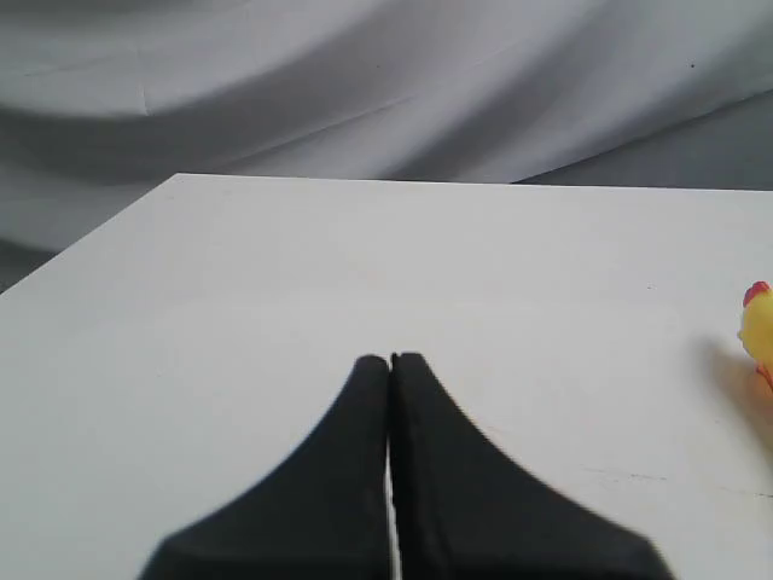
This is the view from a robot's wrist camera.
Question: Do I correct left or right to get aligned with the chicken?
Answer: Right.

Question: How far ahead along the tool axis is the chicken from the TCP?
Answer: 22.8 cm.

